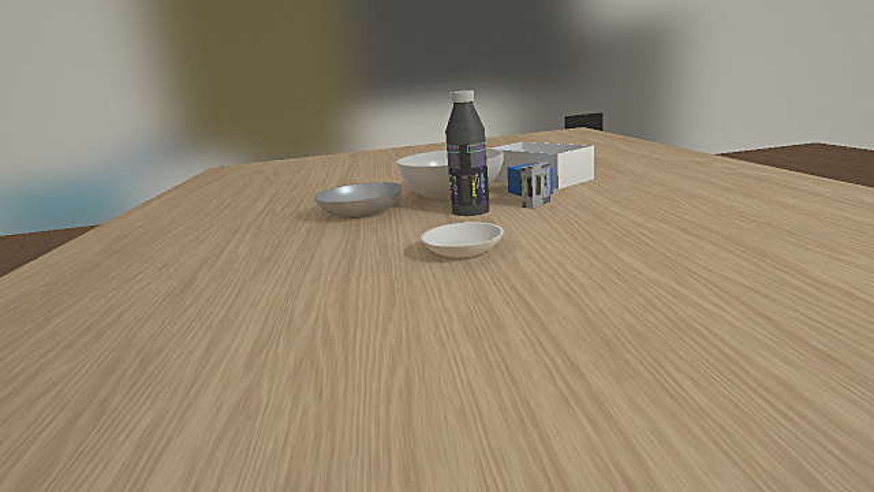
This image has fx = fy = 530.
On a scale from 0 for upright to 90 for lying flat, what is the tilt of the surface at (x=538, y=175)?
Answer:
0 degrees
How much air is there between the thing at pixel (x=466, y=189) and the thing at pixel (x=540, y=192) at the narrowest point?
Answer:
45 mm
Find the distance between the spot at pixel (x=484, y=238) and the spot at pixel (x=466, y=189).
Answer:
134 mm
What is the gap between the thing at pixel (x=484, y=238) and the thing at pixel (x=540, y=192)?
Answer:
142 mm
